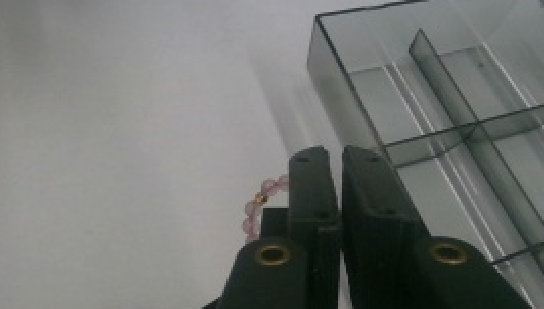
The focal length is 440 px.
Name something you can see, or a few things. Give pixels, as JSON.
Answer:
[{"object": "small pink bead bracelet", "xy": [261, 202]}]

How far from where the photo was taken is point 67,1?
0.247 metres

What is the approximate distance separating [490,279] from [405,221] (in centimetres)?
1.4

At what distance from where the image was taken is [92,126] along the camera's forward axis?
0.209 metres

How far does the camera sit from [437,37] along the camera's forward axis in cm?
23.5

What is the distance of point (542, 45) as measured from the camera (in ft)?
0.733

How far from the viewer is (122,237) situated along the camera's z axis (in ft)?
0.603

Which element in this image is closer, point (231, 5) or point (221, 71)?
point (221, 71)

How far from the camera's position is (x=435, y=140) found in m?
0.197

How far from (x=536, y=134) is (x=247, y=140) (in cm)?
15.2

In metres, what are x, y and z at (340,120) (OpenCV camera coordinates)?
(0.033, -0.016, 0.207)

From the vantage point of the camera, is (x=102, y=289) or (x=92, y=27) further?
(x=92, y=27)

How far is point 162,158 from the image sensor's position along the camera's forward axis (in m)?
0.204

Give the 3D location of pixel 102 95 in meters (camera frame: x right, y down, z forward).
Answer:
(-0.083, -0.029, 0.218)

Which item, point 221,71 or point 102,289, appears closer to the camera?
point 102,289

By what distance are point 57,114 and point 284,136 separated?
0.108 metres

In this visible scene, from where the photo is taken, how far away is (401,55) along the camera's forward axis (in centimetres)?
23.9

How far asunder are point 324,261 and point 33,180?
0.554 feet
